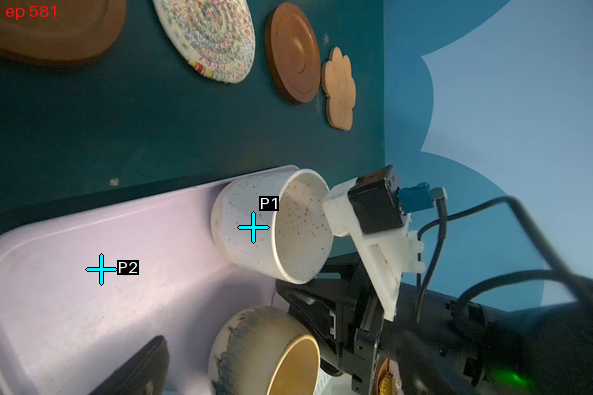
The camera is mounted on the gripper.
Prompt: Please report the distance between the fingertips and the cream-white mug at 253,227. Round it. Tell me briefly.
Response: Roughly 10 centimetres.

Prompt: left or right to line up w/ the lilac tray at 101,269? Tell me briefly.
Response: Left, that's it.

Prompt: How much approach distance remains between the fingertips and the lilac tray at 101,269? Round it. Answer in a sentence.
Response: I'd say 7 centimetres.

